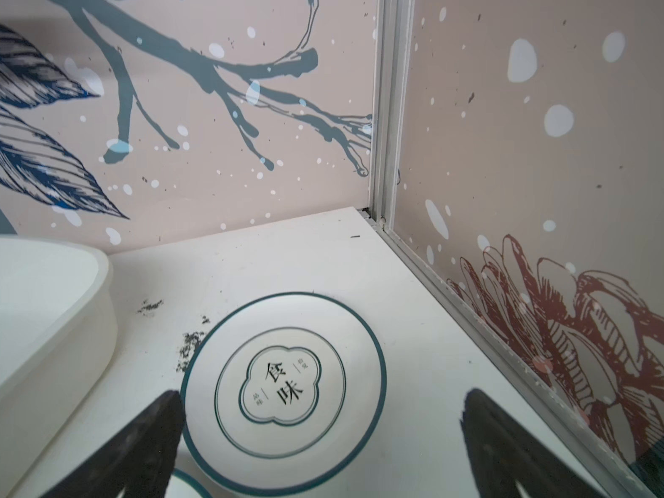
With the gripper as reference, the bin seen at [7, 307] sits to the left.
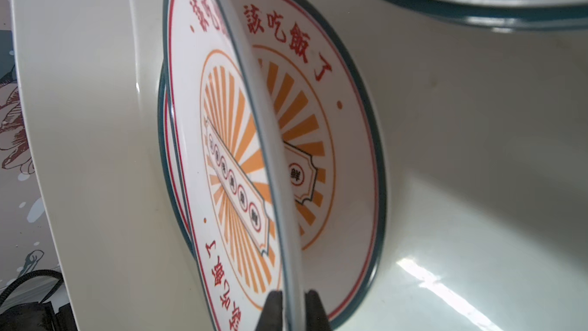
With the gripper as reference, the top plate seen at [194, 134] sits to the left.
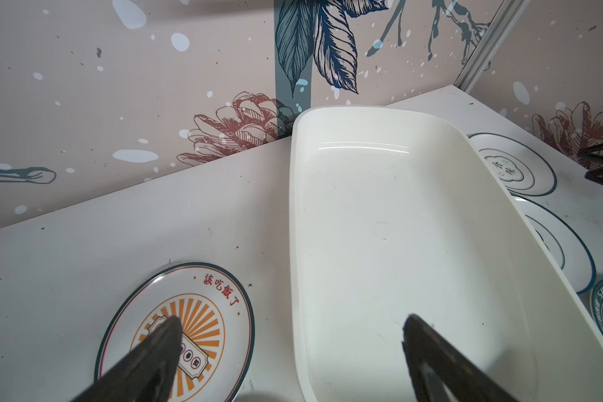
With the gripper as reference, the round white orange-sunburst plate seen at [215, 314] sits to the left.
